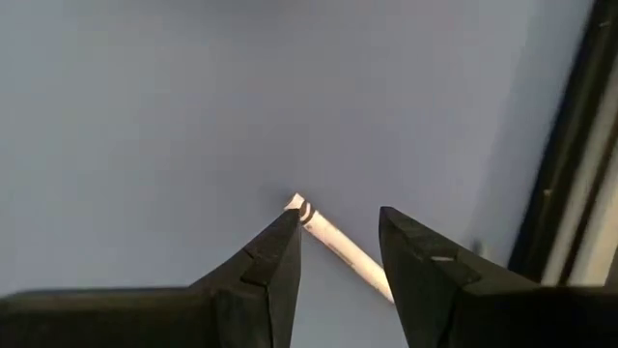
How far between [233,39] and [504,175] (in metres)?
0.135

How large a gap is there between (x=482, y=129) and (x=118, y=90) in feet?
0.507

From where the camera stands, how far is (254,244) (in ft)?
0.249

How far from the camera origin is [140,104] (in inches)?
4.79

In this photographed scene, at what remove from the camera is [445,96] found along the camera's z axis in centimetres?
13.9

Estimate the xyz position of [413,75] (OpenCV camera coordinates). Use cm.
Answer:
(4.6, -4.2, 13.6)

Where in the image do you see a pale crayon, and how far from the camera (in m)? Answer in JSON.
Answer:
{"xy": [337, 241], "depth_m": 0.134}

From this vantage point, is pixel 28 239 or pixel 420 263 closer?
pixel 420 263

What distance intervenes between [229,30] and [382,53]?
0.064 m

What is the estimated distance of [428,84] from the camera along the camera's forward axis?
0.137m

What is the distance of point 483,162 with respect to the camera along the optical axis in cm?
14.4

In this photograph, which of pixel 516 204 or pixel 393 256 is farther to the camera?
pixel 516 204

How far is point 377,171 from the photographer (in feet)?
0.452

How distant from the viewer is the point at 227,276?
0.061 meters

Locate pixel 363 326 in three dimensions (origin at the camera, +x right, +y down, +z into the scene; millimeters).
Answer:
(26, 70, 144)

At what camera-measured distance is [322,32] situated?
129 mm
